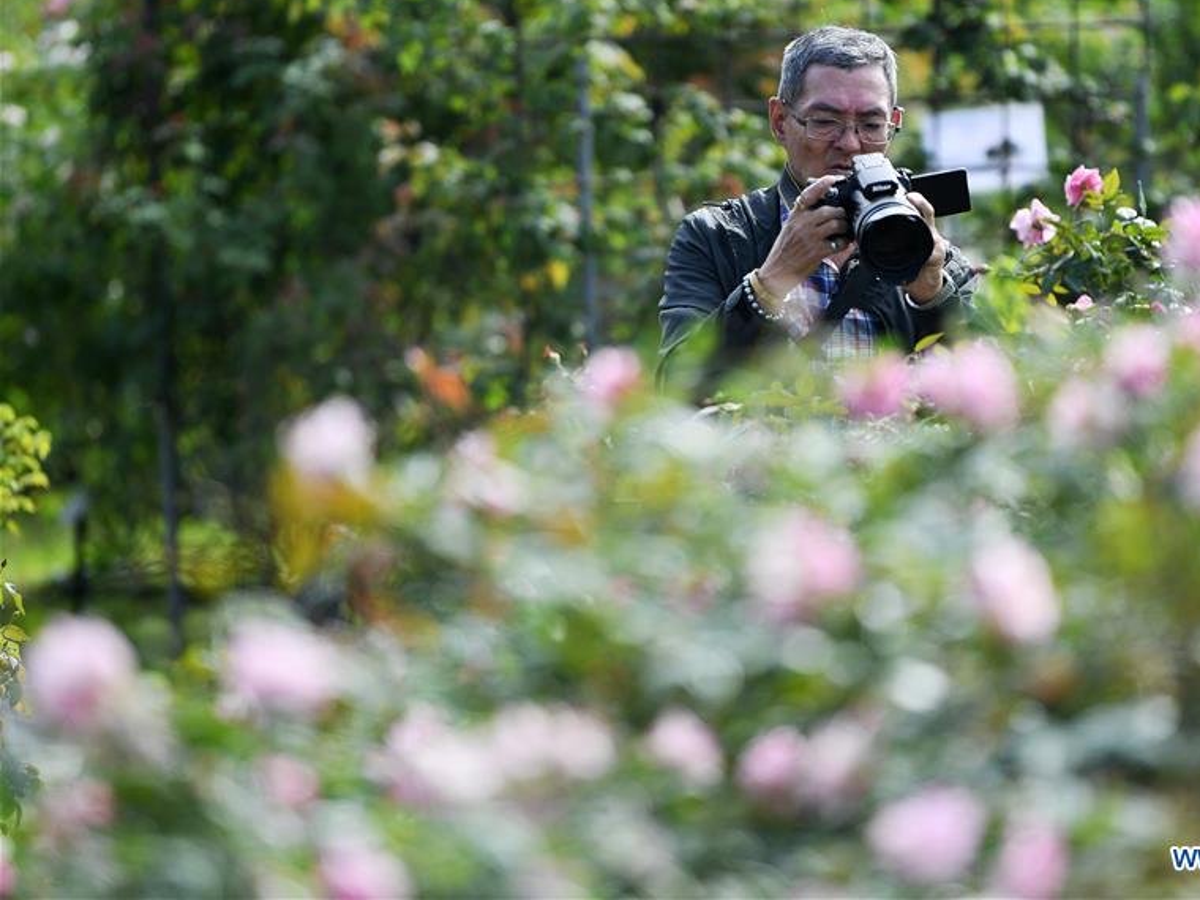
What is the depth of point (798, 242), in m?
8.79
